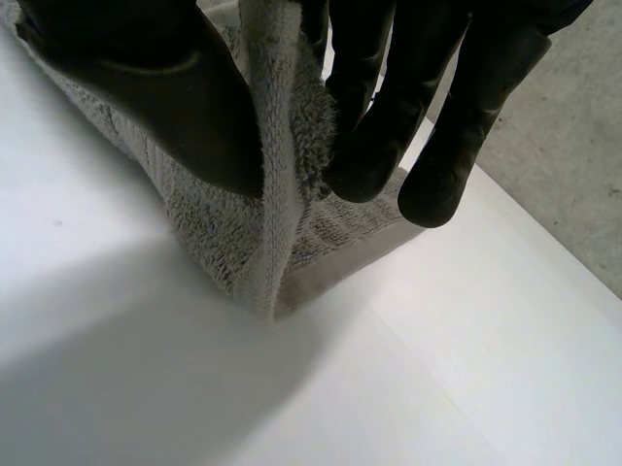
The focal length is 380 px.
**Question:** What's the camera's distance to the surface at (75, 288), in m?
**Answer:** 0.137

**Question:** What's the range from the camera to the surface at (156, 202), in m?
**Answer:** 0.185

**Question:** Measured from the camera, is the surface at (589, 447) farther than the surface at (74, 323)? Return a boolean.
**Answer:** true

**Question:** Please give distance of the surface at (589, 447) from the surface at (521, 226). Report lengths in m.
**Answer:** 0.346

